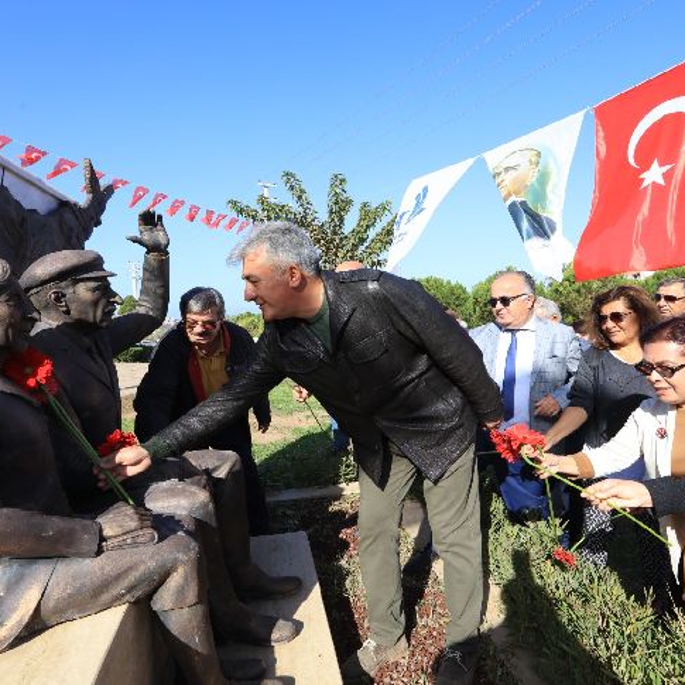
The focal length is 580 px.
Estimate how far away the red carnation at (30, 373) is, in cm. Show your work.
Edges: (8, 359), (57, 392)
Actual size ≈ 19.0 cm
Apparent size = √((57 - 8)² + (392 - 359)²) = 59 px
Distance = focal length · actual size / apparent size = 580 · 19.0 / 59 = 186.8 cm
